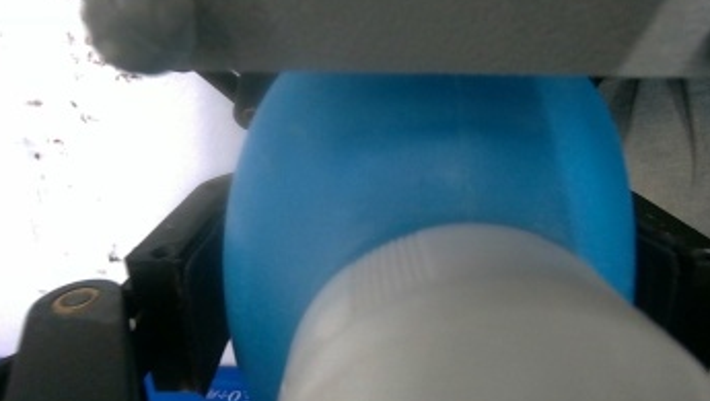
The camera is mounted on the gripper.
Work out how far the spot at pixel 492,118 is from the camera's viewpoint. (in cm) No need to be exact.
Somewhere near 8 cm.
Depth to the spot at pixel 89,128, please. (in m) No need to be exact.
It's about 0.26 m away.
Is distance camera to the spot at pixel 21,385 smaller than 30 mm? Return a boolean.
false
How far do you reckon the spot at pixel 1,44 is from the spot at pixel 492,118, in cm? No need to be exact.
~29 cm
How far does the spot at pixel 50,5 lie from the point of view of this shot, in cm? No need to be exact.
Somewhere near 24 cm.
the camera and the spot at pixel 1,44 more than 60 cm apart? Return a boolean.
false
